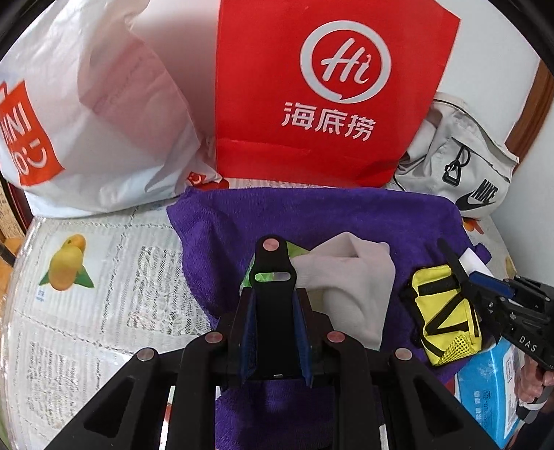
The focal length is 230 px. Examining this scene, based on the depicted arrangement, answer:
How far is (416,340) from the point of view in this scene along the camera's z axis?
0.529ft

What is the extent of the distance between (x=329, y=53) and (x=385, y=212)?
0.186 meters

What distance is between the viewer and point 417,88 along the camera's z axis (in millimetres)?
165

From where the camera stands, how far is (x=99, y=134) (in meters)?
0.109

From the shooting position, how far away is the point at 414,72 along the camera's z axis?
0.495ft

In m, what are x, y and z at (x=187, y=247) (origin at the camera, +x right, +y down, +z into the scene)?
(-0.066, 0.016, 0.156)

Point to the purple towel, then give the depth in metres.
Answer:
(240, 232), 0.194 metres

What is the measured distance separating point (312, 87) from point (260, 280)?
169mm

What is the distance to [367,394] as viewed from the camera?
4.6 cm

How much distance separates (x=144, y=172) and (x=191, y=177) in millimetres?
62

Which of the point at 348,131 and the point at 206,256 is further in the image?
the point at 348,131

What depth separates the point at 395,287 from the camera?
198 millimetres

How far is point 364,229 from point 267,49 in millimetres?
206

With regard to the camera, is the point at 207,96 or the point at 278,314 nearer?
the point at 278,314

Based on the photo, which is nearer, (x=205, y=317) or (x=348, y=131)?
(x=205, y=317)

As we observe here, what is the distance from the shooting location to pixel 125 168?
15.4cm

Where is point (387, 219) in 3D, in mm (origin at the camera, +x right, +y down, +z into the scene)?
(135, -8, 251)

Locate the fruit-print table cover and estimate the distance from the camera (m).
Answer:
[95,276], 0.151 m

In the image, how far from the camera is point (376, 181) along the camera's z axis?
0.269 meters
